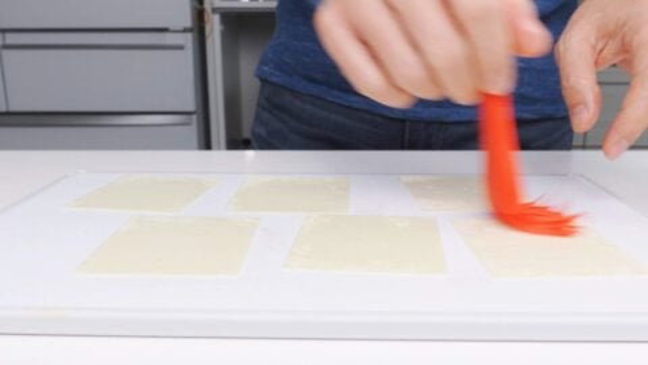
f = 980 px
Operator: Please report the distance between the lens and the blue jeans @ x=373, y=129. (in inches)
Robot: Its depth is about 42.8 inches.
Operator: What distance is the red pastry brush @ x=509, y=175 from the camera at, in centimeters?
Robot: 77.3 centimeters from the camera.
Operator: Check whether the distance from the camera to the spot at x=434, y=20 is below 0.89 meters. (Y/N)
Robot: Y
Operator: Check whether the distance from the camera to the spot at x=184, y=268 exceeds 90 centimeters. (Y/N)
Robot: N
